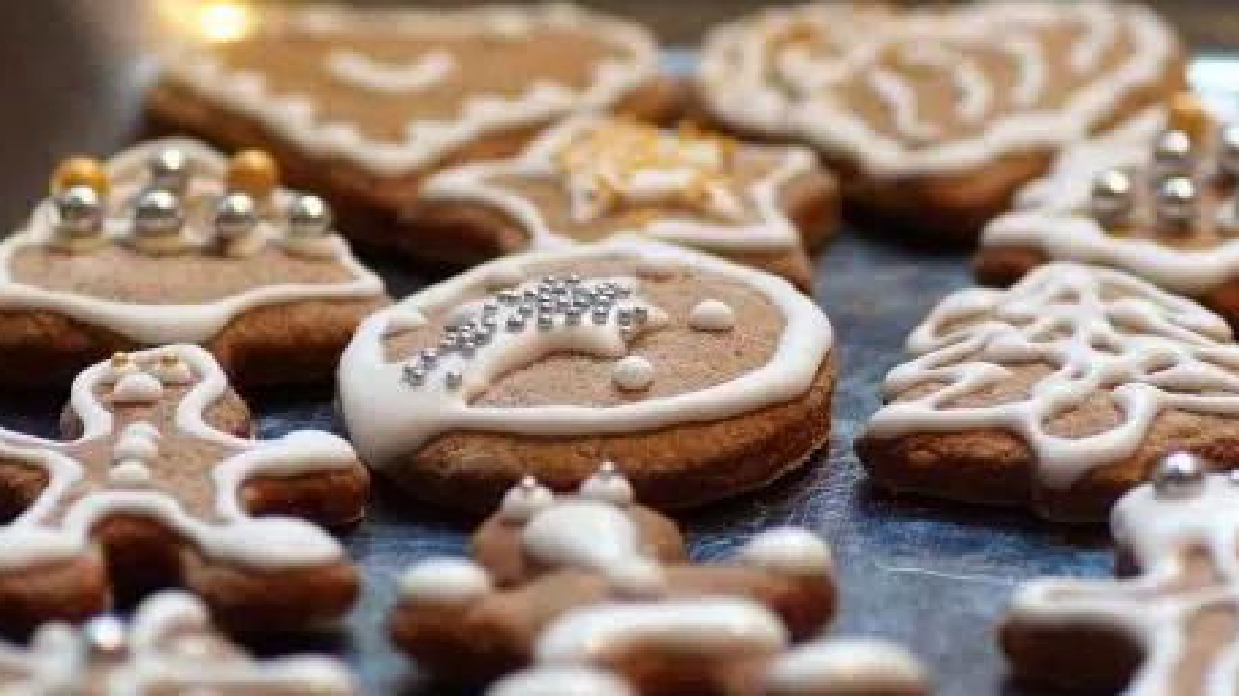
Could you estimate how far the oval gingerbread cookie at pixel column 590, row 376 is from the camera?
Its depth is about 20.1 inches.
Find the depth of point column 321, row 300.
The camera is 21.2 inches from point column 321, row 300.
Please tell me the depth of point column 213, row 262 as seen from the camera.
That's 21.6 inches.
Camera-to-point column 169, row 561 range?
18.8 inches, roughly.
